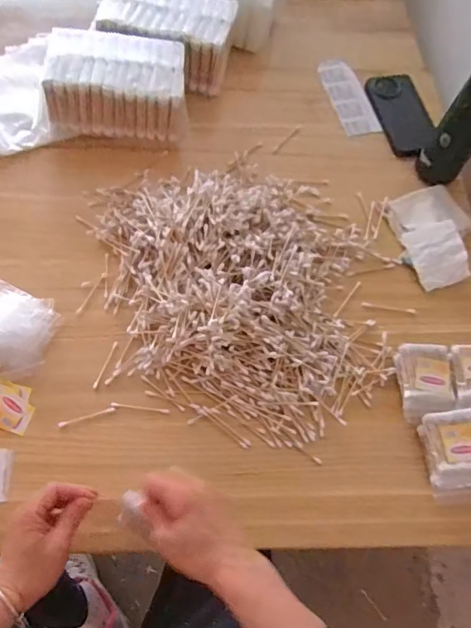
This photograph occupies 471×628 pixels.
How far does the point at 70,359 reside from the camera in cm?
57.2

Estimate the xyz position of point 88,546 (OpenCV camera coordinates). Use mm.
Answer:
(-157, 248, 453)

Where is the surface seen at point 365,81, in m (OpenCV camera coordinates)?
(0.187, -0.334, 0.872)

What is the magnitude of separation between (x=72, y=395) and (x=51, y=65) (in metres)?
0.46

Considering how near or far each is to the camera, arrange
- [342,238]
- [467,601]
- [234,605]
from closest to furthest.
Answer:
1. [234,605]
2. [342,238]
3. [467,601]

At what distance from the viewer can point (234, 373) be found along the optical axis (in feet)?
1.87

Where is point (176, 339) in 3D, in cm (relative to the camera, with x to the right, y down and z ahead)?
(-7.2, 3.5, 56.3)

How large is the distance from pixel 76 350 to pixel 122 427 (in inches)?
4.53

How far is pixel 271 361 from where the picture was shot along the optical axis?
0.58 m

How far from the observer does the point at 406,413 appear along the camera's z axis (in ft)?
1.88

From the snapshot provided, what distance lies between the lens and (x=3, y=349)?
0.55 m

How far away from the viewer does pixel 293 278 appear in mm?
625

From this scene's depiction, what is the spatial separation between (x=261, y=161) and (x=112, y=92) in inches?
8.81

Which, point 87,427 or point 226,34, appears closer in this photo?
point 87,427

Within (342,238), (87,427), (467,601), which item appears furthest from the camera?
(467,601)

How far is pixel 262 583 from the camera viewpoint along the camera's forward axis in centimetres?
33.3

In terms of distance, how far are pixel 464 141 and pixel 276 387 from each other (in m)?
0.41

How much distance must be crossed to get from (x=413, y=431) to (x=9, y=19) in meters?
0.90

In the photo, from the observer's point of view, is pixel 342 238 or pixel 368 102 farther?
pixel 368 102

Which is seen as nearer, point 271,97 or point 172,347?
point 172,347

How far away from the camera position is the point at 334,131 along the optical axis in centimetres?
82.3

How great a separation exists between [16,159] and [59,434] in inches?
16.95

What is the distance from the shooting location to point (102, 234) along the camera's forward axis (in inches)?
26.07
